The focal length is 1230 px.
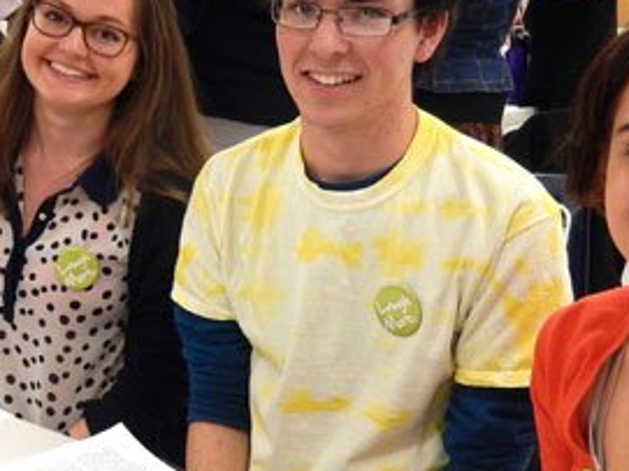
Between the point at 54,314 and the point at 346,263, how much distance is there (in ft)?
1.79

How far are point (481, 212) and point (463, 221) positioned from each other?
0.08 feet

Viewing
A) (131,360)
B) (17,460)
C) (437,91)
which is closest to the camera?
(17,460)

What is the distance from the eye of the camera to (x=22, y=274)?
5.98ft

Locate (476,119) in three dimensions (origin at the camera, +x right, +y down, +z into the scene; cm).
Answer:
(43, -31, 328)

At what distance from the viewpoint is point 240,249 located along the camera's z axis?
1561mm

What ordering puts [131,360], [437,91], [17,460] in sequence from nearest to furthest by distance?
[17,460] < [131,360] < [437,91]

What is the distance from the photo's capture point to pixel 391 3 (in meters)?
1.50

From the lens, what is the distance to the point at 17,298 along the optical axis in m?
1.83

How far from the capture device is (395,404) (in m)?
1.48

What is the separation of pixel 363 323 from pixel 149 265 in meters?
0.44

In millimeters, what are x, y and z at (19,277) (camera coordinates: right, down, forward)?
(-441, 63, 1824)

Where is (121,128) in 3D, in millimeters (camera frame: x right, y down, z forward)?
(-293, -162, 1855)

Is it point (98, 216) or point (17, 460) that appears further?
point (98, 216)

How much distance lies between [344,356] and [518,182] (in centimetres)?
29

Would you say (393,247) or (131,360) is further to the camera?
(131,360)

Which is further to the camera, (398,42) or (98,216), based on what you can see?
(98,216)

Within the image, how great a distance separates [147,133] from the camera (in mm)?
1855

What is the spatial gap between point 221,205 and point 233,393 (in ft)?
0.81

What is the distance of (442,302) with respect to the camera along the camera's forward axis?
1.44 m

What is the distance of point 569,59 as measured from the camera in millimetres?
3776

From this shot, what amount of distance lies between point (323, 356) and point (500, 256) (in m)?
0.25

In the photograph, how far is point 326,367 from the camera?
4.91 feet
